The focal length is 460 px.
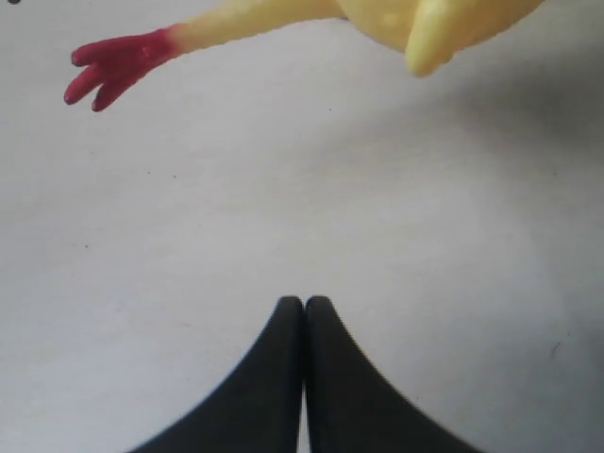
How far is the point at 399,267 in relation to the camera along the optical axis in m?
0.235

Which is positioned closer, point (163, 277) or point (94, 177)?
point (163, 277)

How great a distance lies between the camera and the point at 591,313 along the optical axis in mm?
217

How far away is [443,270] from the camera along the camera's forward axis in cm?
23.3

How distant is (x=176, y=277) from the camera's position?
243 millimetres

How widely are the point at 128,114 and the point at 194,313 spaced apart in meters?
0.143

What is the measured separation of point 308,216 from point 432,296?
0.076 metres

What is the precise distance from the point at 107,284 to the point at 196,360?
65 mm

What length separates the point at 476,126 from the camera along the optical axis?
0.273m

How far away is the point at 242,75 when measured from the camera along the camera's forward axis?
309 millimetres

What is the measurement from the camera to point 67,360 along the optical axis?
22.7 cm

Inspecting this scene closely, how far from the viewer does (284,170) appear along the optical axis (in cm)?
27.0

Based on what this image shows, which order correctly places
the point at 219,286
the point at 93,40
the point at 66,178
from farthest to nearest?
the point at 93,40 > the point at 66,178 > the point at 219,286

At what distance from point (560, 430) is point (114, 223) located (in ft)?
0.781

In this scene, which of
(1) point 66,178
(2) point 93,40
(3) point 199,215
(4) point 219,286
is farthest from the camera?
(2) point 93,40

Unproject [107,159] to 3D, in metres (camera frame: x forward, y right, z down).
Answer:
(0.285, -0.118, -0.028)

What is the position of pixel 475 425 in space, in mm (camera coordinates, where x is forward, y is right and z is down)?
(199, 74, 93)

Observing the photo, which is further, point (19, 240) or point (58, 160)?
point (58, 160)

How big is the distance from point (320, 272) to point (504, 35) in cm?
20.2

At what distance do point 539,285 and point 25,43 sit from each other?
37.2cm

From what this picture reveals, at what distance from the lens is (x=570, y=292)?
223mm

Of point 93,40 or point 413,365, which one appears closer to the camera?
point 413,365

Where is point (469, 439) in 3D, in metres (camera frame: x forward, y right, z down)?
(0.197, 0.071, 0.098)
